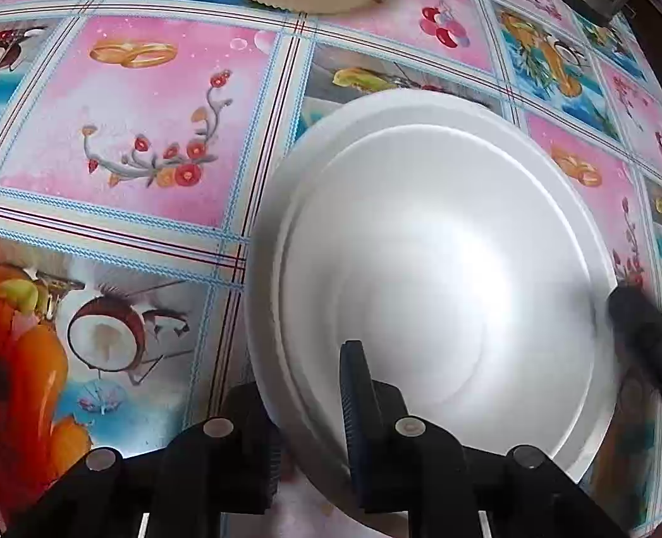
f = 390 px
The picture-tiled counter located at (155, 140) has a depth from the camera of 0.158 m.
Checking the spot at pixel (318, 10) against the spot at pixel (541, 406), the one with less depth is the spot at pixel (541, 406).
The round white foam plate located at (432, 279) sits 0.147 m from the camera.
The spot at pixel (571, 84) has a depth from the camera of 0.258 m.
